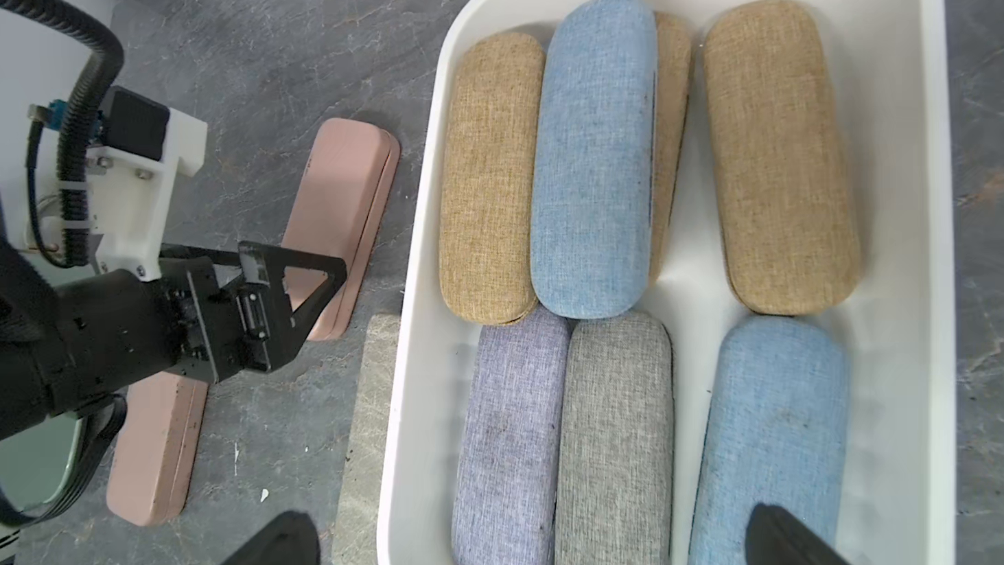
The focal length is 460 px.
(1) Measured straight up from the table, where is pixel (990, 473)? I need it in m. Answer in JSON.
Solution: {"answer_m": 0.000}
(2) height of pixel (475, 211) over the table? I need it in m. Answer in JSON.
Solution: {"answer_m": 0.071}
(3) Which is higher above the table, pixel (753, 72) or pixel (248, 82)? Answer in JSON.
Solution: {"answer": "pixel (753, 72)"}
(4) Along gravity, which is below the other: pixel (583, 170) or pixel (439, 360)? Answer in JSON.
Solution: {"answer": "pixel (439, 360)"}
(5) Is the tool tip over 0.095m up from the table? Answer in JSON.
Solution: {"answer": true}
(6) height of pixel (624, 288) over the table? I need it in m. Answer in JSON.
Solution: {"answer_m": 0.071}
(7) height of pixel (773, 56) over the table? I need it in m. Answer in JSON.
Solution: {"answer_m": 0.041}
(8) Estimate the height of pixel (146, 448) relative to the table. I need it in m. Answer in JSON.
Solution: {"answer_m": 0.030}
